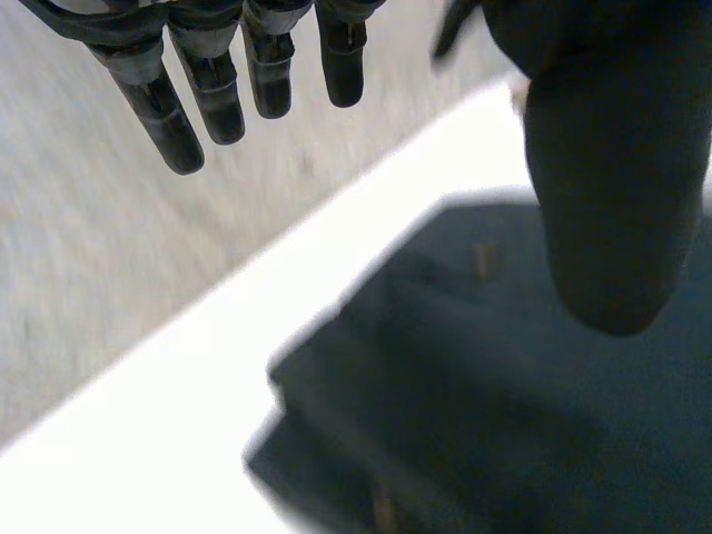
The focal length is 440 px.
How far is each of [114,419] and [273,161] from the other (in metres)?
0.399

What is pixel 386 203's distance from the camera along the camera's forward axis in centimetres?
55.8

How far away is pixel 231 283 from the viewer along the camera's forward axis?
0.604 meters

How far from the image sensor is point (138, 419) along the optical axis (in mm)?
390

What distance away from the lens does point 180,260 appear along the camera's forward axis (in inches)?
23.46

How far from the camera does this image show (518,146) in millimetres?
498

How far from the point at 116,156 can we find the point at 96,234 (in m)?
0.100

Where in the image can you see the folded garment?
(501, 379)

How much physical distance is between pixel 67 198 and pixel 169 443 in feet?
1.141

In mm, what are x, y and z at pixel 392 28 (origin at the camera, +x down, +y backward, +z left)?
(-409, -732, -59)

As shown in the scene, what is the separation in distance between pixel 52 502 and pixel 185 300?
29.6 cm

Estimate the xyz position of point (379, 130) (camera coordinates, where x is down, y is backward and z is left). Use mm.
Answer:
(-239, -745, -39)

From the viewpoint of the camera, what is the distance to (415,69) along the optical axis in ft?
2.522

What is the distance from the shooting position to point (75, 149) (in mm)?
513

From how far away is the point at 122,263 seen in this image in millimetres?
557

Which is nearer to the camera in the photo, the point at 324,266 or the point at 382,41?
the point at 324,266

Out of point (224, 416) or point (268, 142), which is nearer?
point (224, 416)

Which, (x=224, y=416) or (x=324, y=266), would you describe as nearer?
(x=224, y=416)
